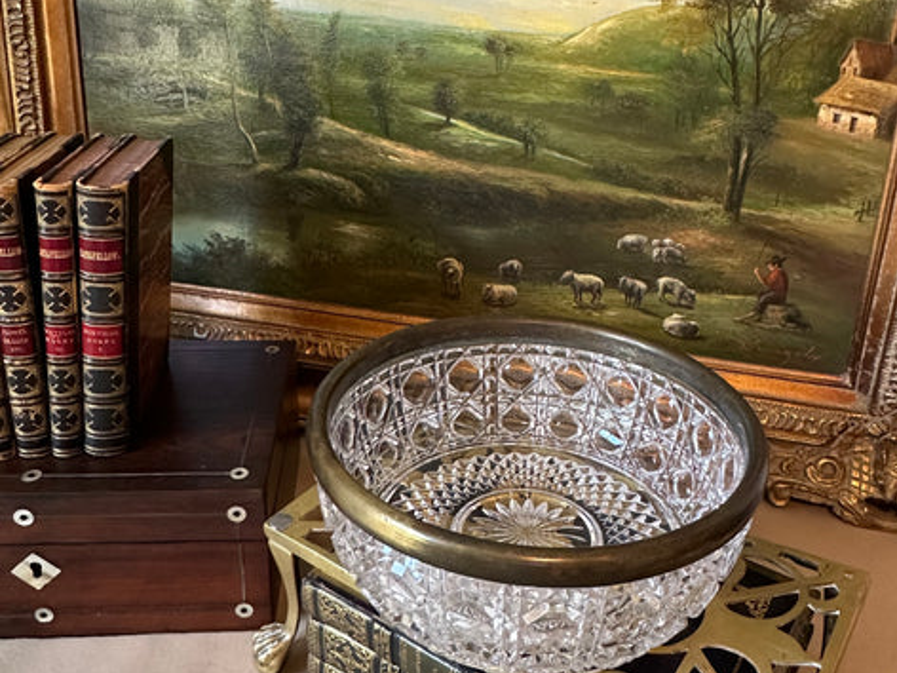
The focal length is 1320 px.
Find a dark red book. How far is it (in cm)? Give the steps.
Position in the image: (65, 291)
Edges: (57, 455), (69, 154)
Size in the image = √((69 − 57)² + (455 − 154)²) = 301 px
Real size ≈ 15.6 cm
Distance from the camera = focal length × real size ÷ size in the image = 1320 × 15.6 ÷ 301 = 68.4 cm
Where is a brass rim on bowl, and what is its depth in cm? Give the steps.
Position in the image: (538, 557)
Edges: (306, 440), (763, 489)
Size in the image = √((763 − 306)² + (489 − 440)²) = 460 px
Real size ≈ 18.9 cm
Distance from the camera = focal length × real size ÷ size in the image = 1320 × 18.9 ÷ 460 = 54.2 cm
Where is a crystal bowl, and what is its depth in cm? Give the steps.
Position in the image: (534, 489)
Edges: (310, 459), (751, 516)
Size in the image = √((751 − 310)² + (516 − 459)²) = 445 px
Real size ≈ 23.0 cm
Distance from the camera = focal length × real size ÷ size in the image = 1320 × 23.0 ÷ 445 = 68.2 cm
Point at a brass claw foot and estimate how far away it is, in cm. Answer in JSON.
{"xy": [284, 630], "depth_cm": 68.2}
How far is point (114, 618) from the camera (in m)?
0.706
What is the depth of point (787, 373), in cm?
77.7
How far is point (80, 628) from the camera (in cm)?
70.6
